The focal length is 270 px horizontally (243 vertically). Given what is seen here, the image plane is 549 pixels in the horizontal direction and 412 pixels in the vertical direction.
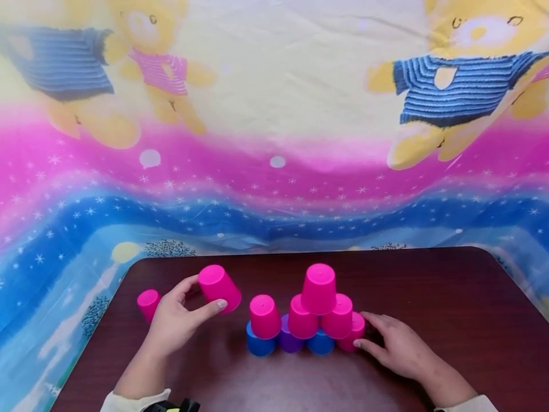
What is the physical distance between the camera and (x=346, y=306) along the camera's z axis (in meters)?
0.443

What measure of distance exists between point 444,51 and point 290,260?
641 mm

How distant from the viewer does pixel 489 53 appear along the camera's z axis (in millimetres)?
365

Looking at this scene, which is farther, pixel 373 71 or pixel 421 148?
pixel 421 148

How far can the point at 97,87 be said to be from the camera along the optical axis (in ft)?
1.400

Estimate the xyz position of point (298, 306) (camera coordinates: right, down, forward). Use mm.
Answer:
(41, 193, 462)

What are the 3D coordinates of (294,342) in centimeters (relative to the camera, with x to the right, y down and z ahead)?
(4.0, 31.2, 55.2)

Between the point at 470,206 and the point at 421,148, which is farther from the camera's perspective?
the point at 470,206

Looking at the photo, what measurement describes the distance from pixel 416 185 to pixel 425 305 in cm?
33.3

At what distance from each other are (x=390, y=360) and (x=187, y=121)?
57.1 centimetres

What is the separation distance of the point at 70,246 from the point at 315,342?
550 millimetres

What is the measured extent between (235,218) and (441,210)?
0.511 metres

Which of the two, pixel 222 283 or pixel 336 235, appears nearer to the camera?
pixel 222 283

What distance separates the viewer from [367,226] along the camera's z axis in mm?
647

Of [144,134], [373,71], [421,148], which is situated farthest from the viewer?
[144,134]

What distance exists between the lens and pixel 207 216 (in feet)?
2.117

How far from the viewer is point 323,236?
661 millimetres

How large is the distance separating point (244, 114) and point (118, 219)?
45.7 centimetres

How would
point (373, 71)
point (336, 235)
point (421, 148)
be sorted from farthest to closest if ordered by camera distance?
point (336, 235) > point (421, 148) > point (373, 71)

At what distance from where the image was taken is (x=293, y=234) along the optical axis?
0.650 meters

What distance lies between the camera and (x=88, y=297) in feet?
1.941

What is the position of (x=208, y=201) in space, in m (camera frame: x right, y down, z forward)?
(-0.152, -0.011, 0.622)

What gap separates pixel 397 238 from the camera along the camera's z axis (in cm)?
73.7
